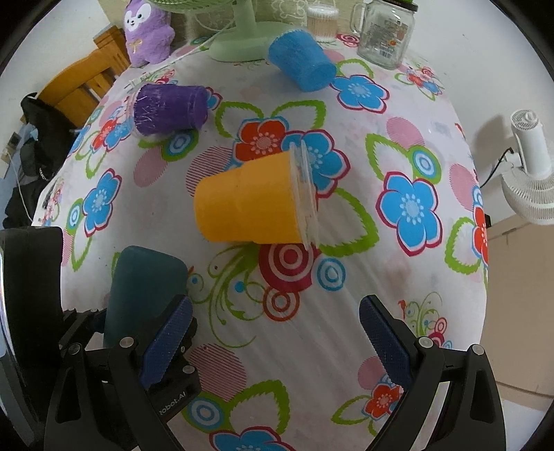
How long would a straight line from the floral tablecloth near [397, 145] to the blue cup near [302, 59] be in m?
0.147
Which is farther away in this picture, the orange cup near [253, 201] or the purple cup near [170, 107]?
purple cup
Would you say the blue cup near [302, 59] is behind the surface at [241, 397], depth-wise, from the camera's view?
yep
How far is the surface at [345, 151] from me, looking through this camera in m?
0.195
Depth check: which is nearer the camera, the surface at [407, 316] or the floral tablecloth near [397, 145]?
surface at [407, 316]
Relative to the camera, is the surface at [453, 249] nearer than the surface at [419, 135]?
yep
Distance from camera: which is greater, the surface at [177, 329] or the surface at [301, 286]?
surface at [301, 286]
